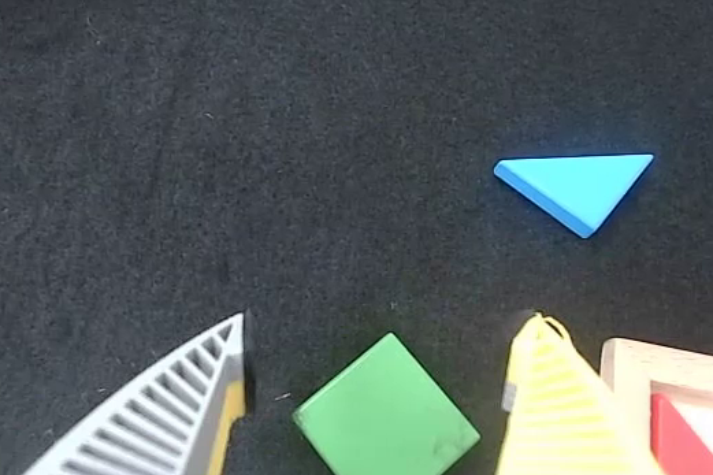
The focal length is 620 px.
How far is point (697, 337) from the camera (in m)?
0.176
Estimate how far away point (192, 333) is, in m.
0.179
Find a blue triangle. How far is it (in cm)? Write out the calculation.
Position in the image: (578, 184)
Edge pixels: (573, 157), (576, 233)
Apparent span = √((576 - 573)² + (233 - 157)²) = 76 px
Actual span ≈ 2.4 cm
Distance from the camera = focal length · actual span / apparent span = 620 · 2.4 / 76 = 19.6 cm
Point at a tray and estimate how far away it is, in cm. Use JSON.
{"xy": [667, 377], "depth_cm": 16.6}
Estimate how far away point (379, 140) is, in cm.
20.2
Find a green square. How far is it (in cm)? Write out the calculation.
Position in the image: (386, 427)
Edge pixels: (333, 474), (439, 384)
Apparent span = √((439 - 333)² + (474 - 384)²) = 139 px
Actual span ≈ 3.6 cm
Distance from the camera = focal length · actual span / apparent span = 620 · 3.6 / 139 = 16.1 cm
